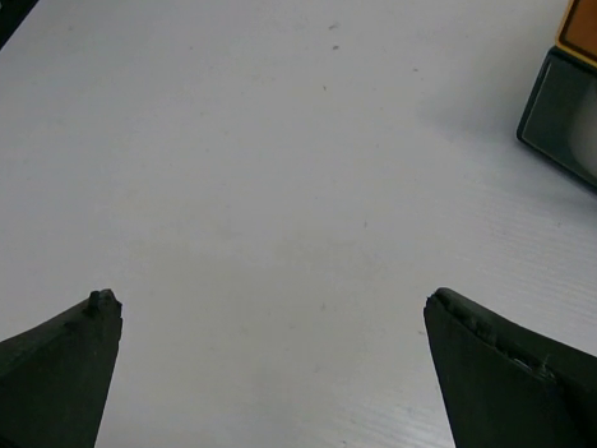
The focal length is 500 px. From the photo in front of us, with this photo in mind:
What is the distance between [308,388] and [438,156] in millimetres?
181

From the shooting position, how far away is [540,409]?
0.087m

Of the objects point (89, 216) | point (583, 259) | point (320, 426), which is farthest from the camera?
point (89, 216)

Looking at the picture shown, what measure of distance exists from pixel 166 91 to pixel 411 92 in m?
0.197

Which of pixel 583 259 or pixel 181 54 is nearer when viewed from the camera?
pixel 583 259

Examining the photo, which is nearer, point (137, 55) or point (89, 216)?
point (89, 216)

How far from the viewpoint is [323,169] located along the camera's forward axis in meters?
0.356

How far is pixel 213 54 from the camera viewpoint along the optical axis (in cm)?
42.9

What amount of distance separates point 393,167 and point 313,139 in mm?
63

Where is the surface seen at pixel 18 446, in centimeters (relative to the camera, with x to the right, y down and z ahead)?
(-5.0, 4.0, 8.7)

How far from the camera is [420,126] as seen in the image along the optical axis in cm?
36.7

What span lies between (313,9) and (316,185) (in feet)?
0.626

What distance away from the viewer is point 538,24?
40.8 cm

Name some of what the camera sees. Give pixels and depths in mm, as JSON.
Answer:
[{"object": "desk", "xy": [272, 143], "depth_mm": 372}]

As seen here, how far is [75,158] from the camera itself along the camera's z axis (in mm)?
384

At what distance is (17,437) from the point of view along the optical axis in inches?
3.42

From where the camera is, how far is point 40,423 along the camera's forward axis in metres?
0.095

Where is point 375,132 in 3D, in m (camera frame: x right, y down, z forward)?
(0.056, -0.067, 0.368)
